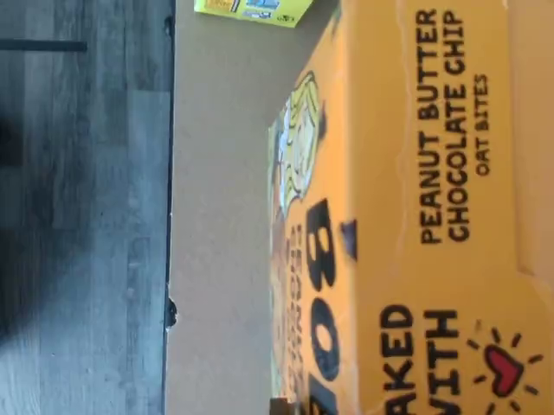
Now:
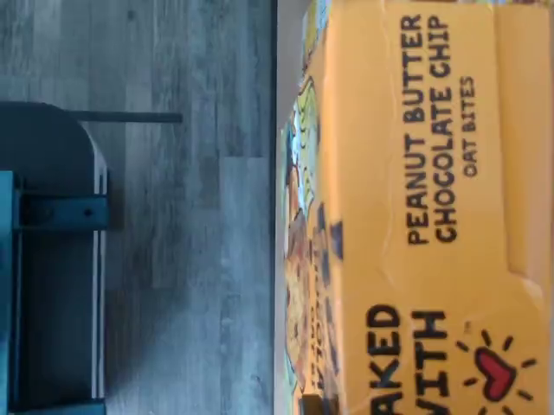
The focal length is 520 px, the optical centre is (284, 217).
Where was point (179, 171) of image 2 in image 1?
[83, 104]
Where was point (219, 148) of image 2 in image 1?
[127, 80]
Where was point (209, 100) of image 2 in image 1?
[117, 28]
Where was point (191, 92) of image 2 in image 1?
[97, 18]
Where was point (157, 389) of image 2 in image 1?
[58, 332]
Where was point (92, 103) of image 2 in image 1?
out of view
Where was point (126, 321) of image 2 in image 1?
[25, 261]
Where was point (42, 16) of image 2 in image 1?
out of view
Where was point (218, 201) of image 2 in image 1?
[126, 137]
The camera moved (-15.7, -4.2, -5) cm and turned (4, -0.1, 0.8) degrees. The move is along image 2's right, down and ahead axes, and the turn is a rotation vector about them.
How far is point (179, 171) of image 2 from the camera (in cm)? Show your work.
Same point in image 1: (83, 104)
Lens distortion: small
With the camera's turn undone = (83, 104) rotated by (-4, 0.1, -0.8) degrees = (85, 144)
Disparity in x = 85 - 179 = -94 px
Pixels from centre = 85 - 284 = -199 px
Depth = (focal length · move right - pixels from centre · move ahead) / disparity = (520 · (-15.7) - (-199) · (-5)) / (-94) = (-8164 - 995) / (-94) = -9159 / (-94) = 97.4 cm
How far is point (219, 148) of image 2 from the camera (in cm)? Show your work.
Same point in image 1: (127, 80)
Lens distortion: small
With the camera's turn undone = (127, 80) rotated by (-4, 0.1, -0.8) degrees = (129, 120)
Disparity in x = 129 - 219 = -90 px
Pixels from centre = 129 - 284 = -155 px
Depth = (focal length · move right - pixels from centre · move ahead) / disparity = (520 · (-15.7) - (-155) · (-5)) / (-90) = (-8164 - 775) / (-90) = -8939 / (-90) = 99.3 cm
